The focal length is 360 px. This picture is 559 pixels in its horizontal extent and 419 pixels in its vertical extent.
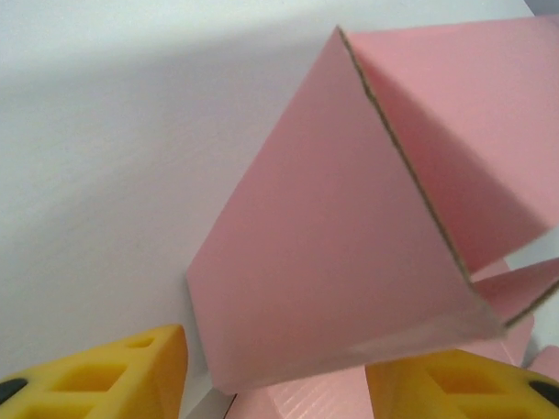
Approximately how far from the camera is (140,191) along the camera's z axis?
0.14 meters

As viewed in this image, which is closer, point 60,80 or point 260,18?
point 60,80

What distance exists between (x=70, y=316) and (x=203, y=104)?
0.337 ft

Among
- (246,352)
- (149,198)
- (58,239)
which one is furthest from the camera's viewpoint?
(149,198)

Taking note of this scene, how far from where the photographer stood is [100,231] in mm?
125

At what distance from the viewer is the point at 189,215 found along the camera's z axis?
0.471 ft

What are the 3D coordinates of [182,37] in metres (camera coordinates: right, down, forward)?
(-0.047, -0.083, 0.173)

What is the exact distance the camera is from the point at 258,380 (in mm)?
90

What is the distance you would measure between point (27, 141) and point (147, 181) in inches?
1.63

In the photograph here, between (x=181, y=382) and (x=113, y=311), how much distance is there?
44mm

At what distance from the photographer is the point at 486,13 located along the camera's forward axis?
0.40 meters

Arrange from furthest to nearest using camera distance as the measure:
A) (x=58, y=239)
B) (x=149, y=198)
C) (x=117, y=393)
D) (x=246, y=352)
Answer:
(x=149, y=198), (x=58, y=239), (x=246, y=352), (x=117, y=393)

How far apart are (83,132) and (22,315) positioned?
2.63 inches

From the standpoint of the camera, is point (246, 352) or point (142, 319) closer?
point (246, 352)

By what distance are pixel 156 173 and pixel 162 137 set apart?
0.055 ft

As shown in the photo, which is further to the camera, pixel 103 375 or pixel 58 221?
pixel 58 221

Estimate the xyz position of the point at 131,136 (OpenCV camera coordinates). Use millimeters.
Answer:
(-59, -29, 143)

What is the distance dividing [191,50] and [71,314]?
12.8 cm

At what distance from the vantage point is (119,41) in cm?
15.4

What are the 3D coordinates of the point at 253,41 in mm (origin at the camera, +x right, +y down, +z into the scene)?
(-14, -92, 197)

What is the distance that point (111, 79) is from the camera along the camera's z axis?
147 millimetres

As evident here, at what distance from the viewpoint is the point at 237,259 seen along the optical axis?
9.3 centimetres

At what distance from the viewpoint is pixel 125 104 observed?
14.6cm
